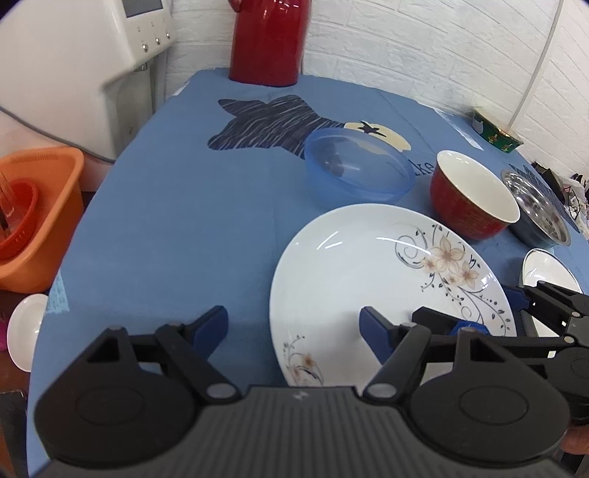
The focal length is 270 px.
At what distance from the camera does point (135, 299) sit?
15.2 cm

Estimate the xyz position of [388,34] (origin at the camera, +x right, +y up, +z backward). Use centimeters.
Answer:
(18.9, 46.8, -45.7)

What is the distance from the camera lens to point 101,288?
150mm

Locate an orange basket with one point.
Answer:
(48, 221)

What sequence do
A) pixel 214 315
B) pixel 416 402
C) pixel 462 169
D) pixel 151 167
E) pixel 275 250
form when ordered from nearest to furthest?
pixel 416 402 < pixel 214 315 < pixel 275 250 < pixel 151 167 < pixel 462 169

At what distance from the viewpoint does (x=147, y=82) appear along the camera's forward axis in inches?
17.85

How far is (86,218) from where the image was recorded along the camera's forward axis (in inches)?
7.13

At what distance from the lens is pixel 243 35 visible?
36.8 cm

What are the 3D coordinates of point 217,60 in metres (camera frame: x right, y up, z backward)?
(-0.188, 0.398, -0.477)

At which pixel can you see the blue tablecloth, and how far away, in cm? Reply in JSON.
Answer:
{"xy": [166, 221], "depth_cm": 19.8}

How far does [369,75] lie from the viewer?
0.540m

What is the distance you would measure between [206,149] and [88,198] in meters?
0.350

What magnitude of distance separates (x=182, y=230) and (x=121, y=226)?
5.5cm

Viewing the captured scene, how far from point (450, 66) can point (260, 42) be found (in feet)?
1.546

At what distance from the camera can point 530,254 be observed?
0.219 metres

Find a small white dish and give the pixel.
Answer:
(26, 331)

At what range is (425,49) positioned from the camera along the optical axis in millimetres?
481

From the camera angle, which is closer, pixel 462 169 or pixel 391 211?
pixel 391 211

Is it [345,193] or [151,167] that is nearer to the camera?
[345,193]

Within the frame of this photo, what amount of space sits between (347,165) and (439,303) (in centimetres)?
17.1
